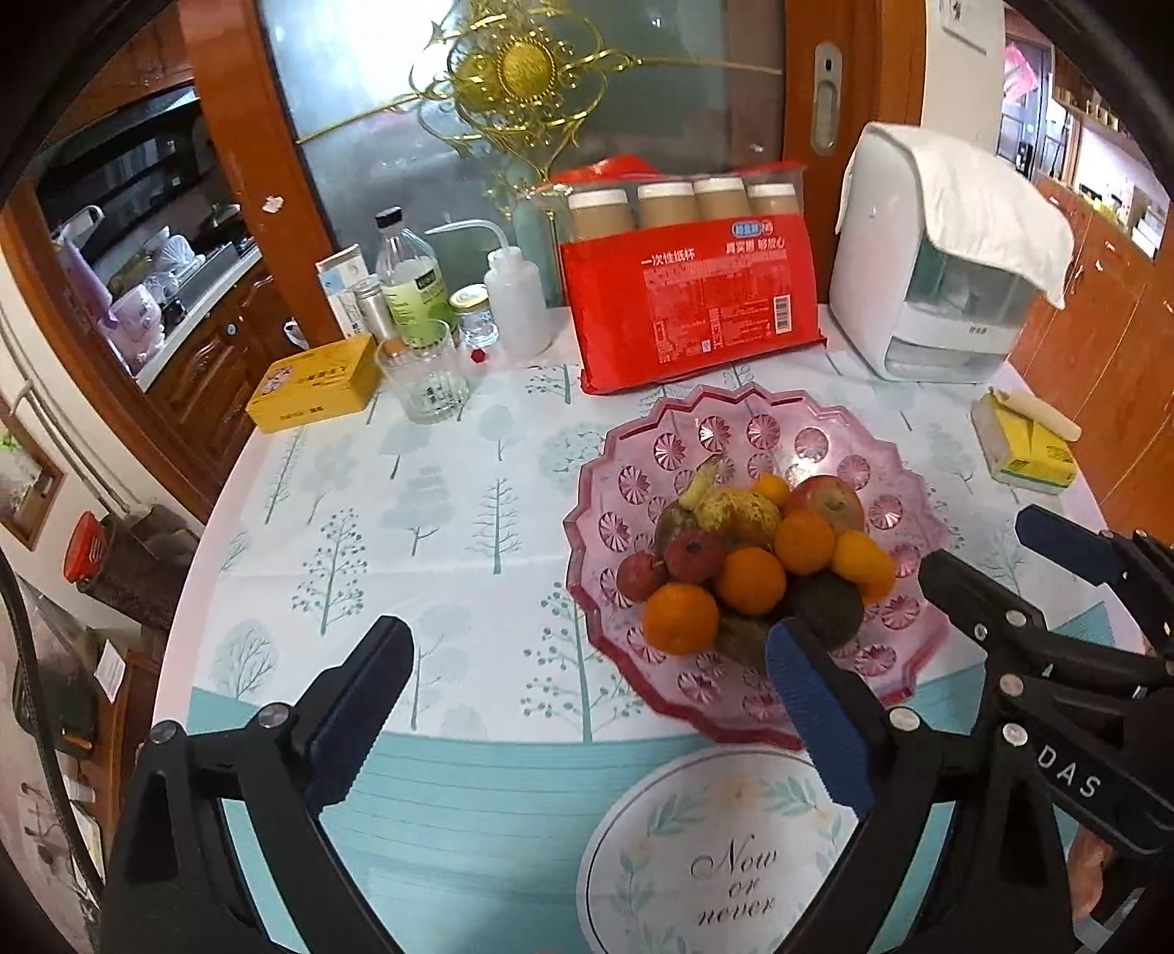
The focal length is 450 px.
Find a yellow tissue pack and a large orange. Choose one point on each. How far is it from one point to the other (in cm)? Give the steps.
Yellow tissue pack: pixel (323, 382), depth ≈ 46.2 cm
Large orange: pixel (682, 610), depth ≈ 24.6 cm
Offset across the image ≈ 41.8 cm
Depth offset = 46.2 - 24.6 = 21.6 cm
Distance = sqrt(offset across the image^2 + depth offset^2) = sqrt(41.8^2 + 21.6^2) = 47.1 cm
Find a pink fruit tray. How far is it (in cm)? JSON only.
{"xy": [764, 432], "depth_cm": 35.3}
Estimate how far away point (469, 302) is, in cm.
48.7
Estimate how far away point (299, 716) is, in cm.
6.7
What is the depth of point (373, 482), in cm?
42.3
